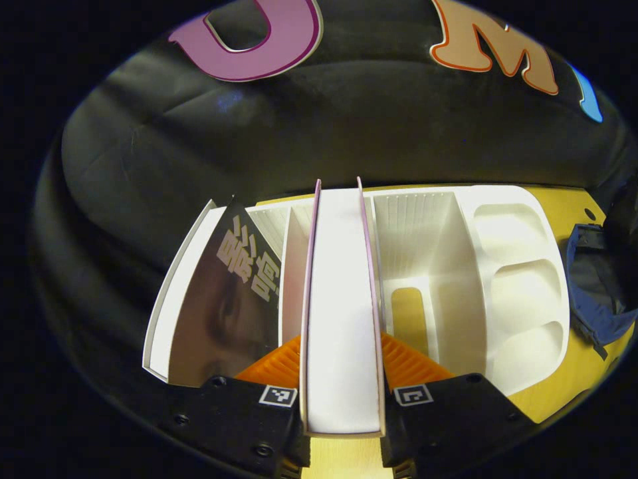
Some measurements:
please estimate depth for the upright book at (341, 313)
11.1 centimetres
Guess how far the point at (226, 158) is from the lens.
33.8 centimetres
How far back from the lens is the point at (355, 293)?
12.0 centimetres
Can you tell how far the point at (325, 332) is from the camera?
10.3 centimetres
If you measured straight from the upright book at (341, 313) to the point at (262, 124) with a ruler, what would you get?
32.1 centimetres
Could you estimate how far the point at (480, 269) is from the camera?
12.6 centimetres
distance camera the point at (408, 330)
24.1 centimetres
